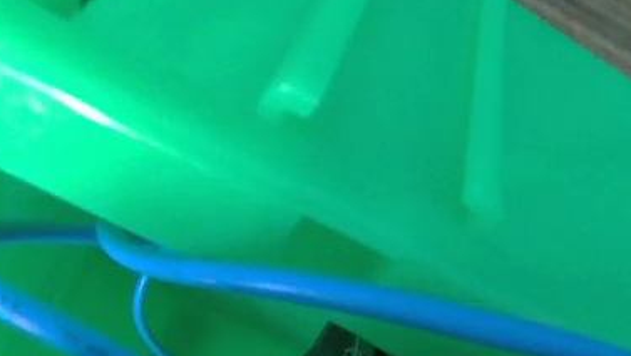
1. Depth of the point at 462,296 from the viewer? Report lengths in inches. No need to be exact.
I'd say 2 inches.
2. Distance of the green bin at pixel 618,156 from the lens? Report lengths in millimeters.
Depth: 93 millimeters.
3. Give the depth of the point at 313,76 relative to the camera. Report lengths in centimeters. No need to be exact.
Looks like 6 centimeters.
